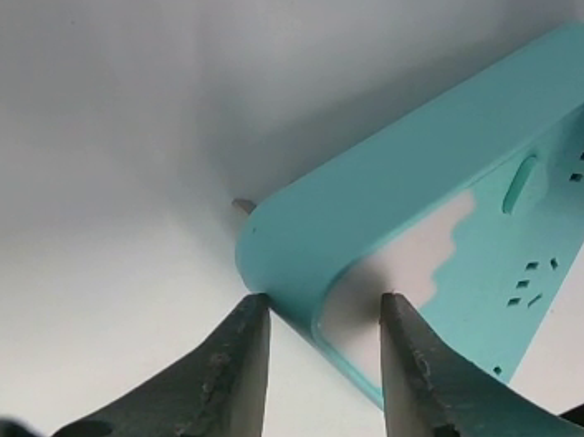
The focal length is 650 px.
Operator: The surface at <550, 381> vs the surface at <341, 259>: how much deeper into the scene is the first in centimeters? No need to be exact. Digits only.
Robot: 16
Operator: Which is the closer of the two, the strip at <457, 204> or the surface at <475, 353>?
Robot: strip at <457, 204>
Operator: Now find how far the surface at <442, 335> is from the surface at <475, 353>. Measure in centimeters. No need to be exact. Digits only.
Robot: 3
Operator: the surface at <161, 338> or the surface at <96, 176> nearer to camera
Robot: surface at <96, 176>
Operator: Need depth of the surface at <442, 335> from the camera. Measure in centimeters. No need to be exact. Digits only.
Robot: 18
Operator: Distance from the strip at <457, 204> to the surface at <550, 381> in centimeters? No need to be exact. Digits only.
Robot: 19
Operator: Quick one: depth of the surface at <255, 96> in centimeters? No need to be exact. Digits only.
Robot: 16
